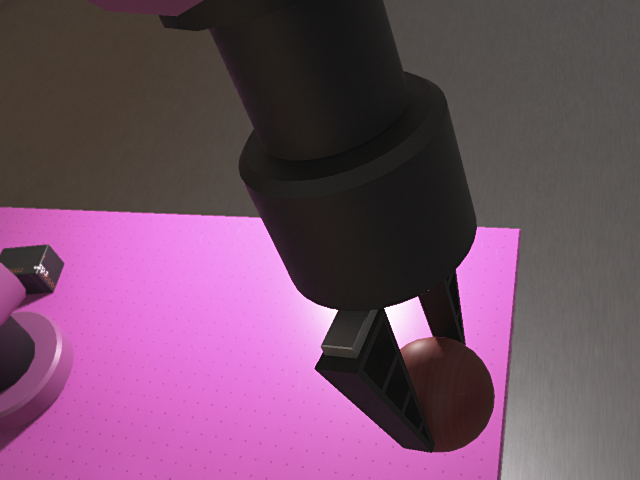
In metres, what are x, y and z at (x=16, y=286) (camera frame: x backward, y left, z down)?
(-0.712, 0.312, 0.048)

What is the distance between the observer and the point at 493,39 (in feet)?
6.867

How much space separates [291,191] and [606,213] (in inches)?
59.86

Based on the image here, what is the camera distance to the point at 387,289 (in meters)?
0.250

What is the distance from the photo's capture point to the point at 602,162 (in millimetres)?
1694

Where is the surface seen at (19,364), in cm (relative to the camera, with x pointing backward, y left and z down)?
(-75.1, 32.6, 13.5)

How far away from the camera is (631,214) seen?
1578 mm

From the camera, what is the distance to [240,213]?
6.095 ft

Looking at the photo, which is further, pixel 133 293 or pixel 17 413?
pixel 133 293

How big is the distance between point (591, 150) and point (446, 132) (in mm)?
1628

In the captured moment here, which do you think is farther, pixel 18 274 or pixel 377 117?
pixel 18 274

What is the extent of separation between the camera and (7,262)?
2.859 feet

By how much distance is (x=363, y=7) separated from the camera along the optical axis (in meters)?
0.210

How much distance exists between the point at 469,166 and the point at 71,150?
1.254 meters

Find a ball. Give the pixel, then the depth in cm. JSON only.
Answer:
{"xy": [450, 390], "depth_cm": 32.0}

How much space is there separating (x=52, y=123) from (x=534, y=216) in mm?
1602

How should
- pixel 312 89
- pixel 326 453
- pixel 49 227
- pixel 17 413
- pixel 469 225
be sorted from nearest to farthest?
pixel 312 89, pixel 469 225, pixel 326 453, pixel 17 413, pixel 49 227

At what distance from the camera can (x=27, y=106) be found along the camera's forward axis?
7.967ft
